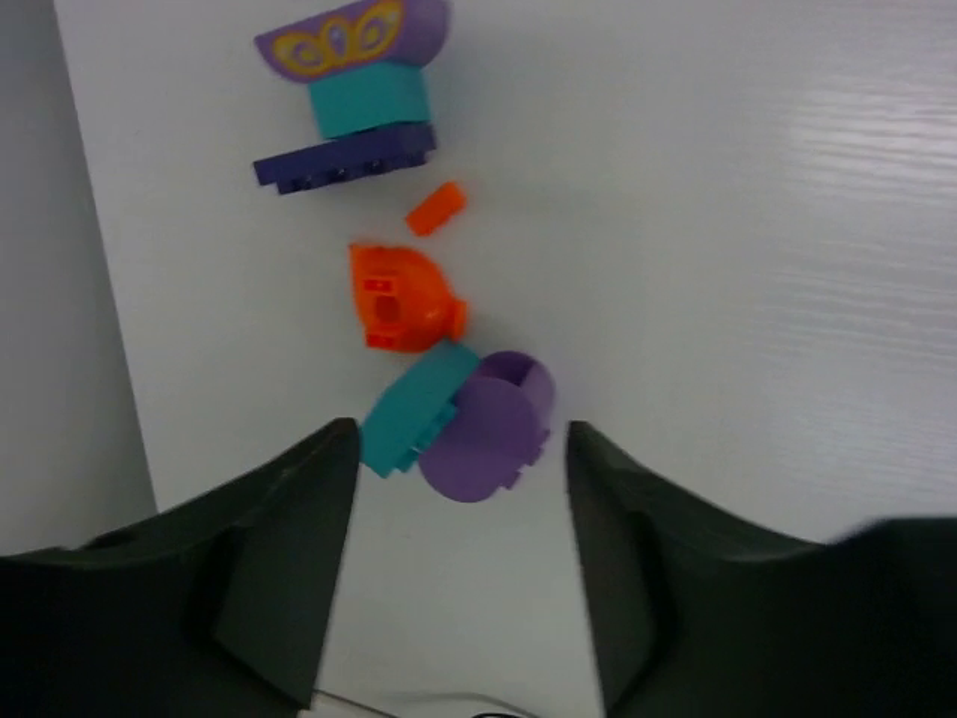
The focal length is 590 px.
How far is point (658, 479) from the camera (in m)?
0.102
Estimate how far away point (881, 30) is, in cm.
17.4
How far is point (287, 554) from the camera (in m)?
0.096
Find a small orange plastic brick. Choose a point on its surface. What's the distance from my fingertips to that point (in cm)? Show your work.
Where the fingertips would meet: pixel (459, 431), depth ≈ 14.9 cm
Small orange plastic brick: pixel (446, 201), depth ≈ 23.0 cm
Forward = object depth - fingertip depth = 23.0 - 14.9 = 8.1 cm
Right of the fingertips ≈ -0.8 cm
Down from the fingertips ≈ -8.1 cm
Straight-line distance = √(forward² + right² + down²) = √(8.1² + (-0.8)² + (-8.1)²) = 11.5 cm
